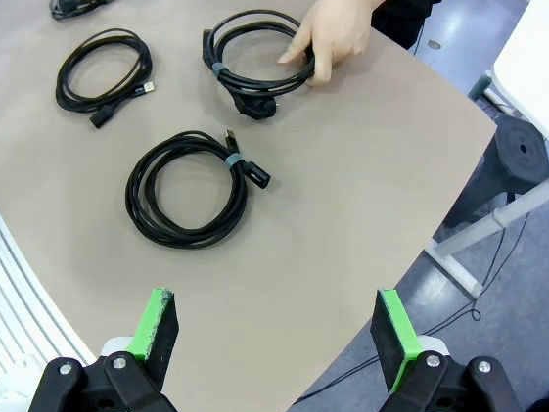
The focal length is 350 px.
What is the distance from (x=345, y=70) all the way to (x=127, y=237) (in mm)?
362

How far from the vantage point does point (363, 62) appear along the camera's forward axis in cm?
47.8

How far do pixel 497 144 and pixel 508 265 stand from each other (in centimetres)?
59.2

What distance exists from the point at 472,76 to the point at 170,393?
202.5 cm

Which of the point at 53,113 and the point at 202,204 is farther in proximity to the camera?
the point at 53,113

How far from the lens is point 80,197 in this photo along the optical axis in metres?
0.39

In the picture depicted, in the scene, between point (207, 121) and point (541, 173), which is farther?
point (541, 173)

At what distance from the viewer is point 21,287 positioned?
0.48 metres

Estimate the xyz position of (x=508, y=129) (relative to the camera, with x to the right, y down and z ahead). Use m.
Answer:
(0.818, -0.268, 1.028)

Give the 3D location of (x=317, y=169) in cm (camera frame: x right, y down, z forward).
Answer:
(5.1, -4.3, 41.3)

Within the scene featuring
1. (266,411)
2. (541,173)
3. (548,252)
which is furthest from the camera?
(548,252)

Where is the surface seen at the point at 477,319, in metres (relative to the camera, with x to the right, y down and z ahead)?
(0.807, 0.444, 1.194)

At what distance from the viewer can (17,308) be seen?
46.8 centimetres

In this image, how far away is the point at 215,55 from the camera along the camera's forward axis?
0.44 m

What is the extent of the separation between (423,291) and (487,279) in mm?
318

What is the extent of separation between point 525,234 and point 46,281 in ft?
5.62

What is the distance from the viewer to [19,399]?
377 mm

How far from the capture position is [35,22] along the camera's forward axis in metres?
0.51

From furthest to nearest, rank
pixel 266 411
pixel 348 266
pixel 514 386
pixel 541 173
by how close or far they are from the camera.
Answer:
pixel 514 386 > pixel 541 173 > pixel 348 266 > pixel 266 411

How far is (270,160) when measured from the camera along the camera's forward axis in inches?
16.34

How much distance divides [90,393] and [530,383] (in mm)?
1701

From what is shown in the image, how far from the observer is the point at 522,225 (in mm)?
1338

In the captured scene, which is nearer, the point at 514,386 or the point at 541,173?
the point at 541,173
